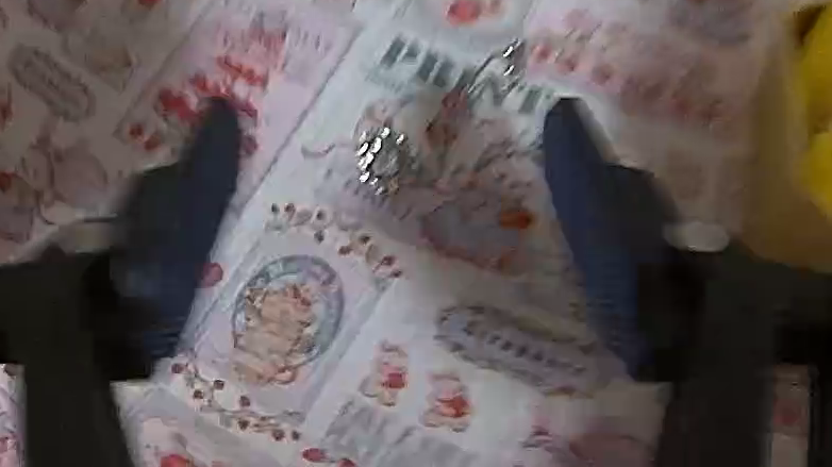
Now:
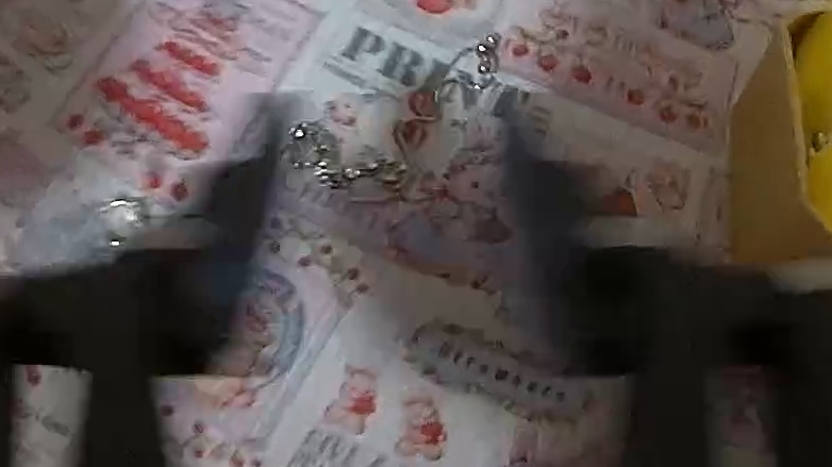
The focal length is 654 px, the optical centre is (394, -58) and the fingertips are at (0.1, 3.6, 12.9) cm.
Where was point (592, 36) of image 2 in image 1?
[613, 38]
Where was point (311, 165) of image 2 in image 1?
[352, 163]
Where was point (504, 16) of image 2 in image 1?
[530, 22]
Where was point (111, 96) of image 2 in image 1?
[169, 106]
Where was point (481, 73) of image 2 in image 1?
[508, 75]
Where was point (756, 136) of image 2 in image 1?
[767, 125]
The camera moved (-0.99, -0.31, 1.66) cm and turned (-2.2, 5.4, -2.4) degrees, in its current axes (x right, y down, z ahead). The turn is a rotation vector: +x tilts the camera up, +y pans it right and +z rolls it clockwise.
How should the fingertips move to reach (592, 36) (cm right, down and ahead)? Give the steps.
Match in image 1: (613, 38)
Lens distortion: small
Corrected for the turn = (613, 38) rotated by (2.2, -5.4, 2.4) degrees = (542, 18)
Parallax in x = 542 - 592 = -50 px
Pixels from centre = 542 - 394 = 148 px
Depth = (focal length × move right - pixels from centre × move ahead) / parallax = (654 × (-0.99) - 148 × 1.66) / (-50) = (-647.46 - 245.68) / (-50) = -893.14 / (-50) = 17.9 cm
Right of the camera ≈ 5.6 cm
Down from the camera ≈ 2.7 cm
Offset = (right, down, depth) - fingertips = (5.6, 2.7, 17.9) - (0.1, 3.6, 12.9) = (5.5, -0.9, 5.0) cm
Would the fingertips close on that exact spot? no
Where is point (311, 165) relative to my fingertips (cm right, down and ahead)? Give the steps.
Match in image 1: (352, 163)
Lens distortion: small
Corrected for the turn = (352, 163) rotated by (2.2, -5.4, 2.4) degrees = (282, 134)
Parallax in y = 134 - 165 = -31 px
Pixels from centre = 134 - (-58) = 192 px
Depth = (focal length × move down - pixels from centre × move ahead) / parallax = (654 × (-0.31) - 192 × 1.66) / (-31) = (-202.74 - 318.72) / (-31) = -521.46 / (-31) = 16.8 cm
Right of the camera ≈ -2.2 cm
Down from the camera ≈ 6.0 cm
Offset = (right, down, depth) - fingertips = (-2.2, 6.0, 16.8) - (0.1, 3.6, 12.9) = (-2.3, 2.4, 3.9) cm
Would the fingertips close on that exact spot? no
